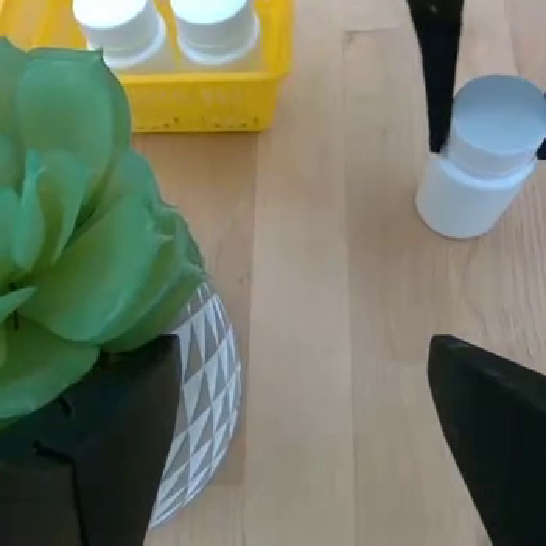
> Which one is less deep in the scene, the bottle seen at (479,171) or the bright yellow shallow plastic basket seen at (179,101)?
bottle
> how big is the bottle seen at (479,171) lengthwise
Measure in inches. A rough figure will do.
3
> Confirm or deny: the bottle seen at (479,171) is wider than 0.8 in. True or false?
True.
